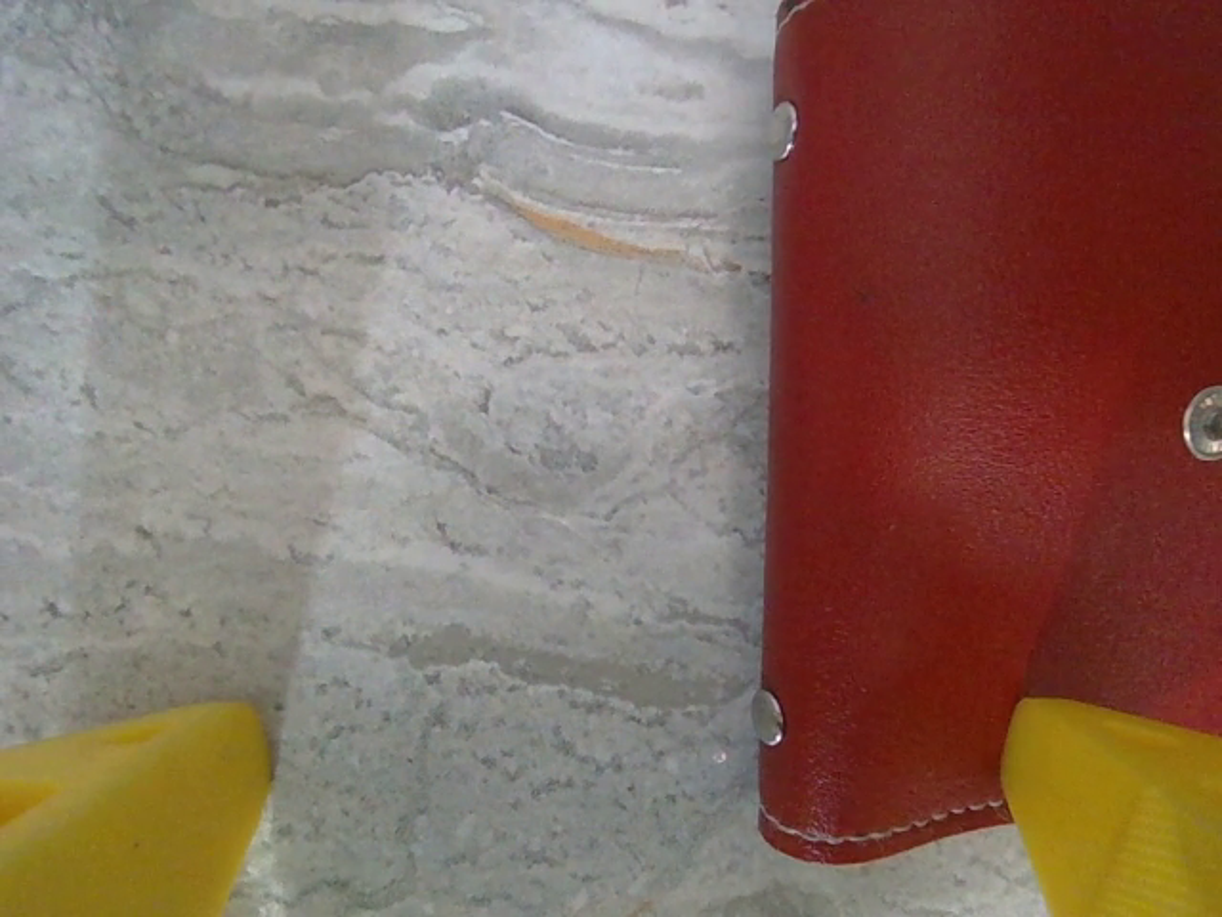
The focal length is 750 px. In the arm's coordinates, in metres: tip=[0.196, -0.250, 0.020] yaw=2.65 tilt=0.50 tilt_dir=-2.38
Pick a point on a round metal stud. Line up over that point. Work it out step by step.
Round metal stud: at (766, 707)
Going straight down, the gripper lands at: (622, 723)
Error right in the picture ≈ 0.017 m
Error up in the picture ≈ 0.004 m
Picture right, in the arm's axes = (cos(yaw), sin(yaw)) = (cos(2.65), sin(2.65)) = (-0.882, 0.472)
Picture up, in the arm's axes = (-sin(yaw), cos(yaw)) = (-0.472, -0.882)
Move = error right × picture right + error up × picture up = 0.017 × (-0.882, 0.472) + 0.004 × (-0.472, -0.882) = (-0.017, 0.004) m
Goal = tip + move = (0.196, -0.250) + (-0.017, 0.004) = (0.179, -0.246) m
Distance to move = √((-0.017)² + 0.004²) = 0.017 m
Lined up already (within 0.02 m)? 0.017 < 0.02, so yes
